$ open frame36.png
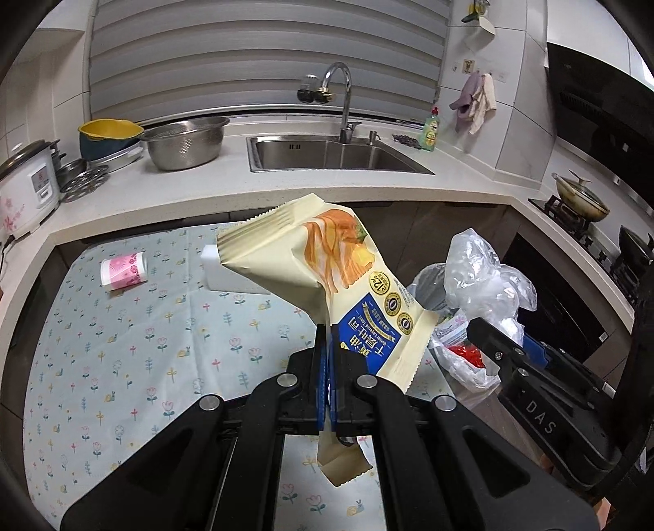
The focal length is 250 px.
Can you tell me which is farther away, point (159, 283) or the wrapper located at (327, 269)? Point (159, 283).
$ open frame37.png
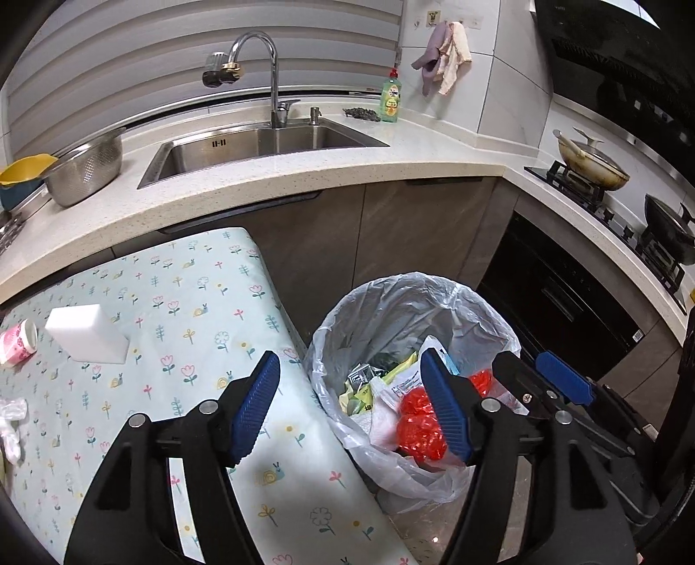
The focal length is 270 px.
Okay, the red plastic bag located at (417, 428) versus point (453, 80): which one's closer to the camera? The red plastic bag located at (417, 428).
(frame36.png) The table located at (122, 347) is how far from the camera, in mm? 256 millimetres.
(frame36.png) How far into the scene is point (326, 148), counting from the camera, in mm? 948 millimetres.
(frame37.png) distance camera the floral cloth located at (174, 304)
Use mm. 275 millimetres.
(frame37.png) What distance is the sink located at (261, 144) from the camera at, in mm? 763 millimetres.
